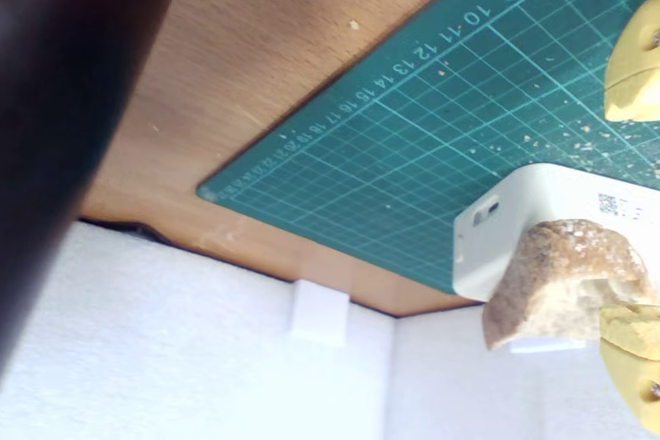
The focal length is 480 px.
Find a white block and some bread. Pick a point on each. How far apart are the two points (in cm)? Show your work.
White block: at (321, 304), depth ≈ 57.8 cm
Bread: at (576, 271), depth ≈ 23.3 cm
Gap across the image ≈ 15.8 cm
Depth gap = 57.8 − 23.3 = 34.5 cm
Straight-line distance = √(gap across the image² + depth gap²) = √(15.8² + 34.5²) = 37.9 cm
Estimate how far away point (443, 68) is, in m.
0.243
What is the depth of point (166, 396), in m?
0.458
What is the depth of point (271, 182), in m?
0.366
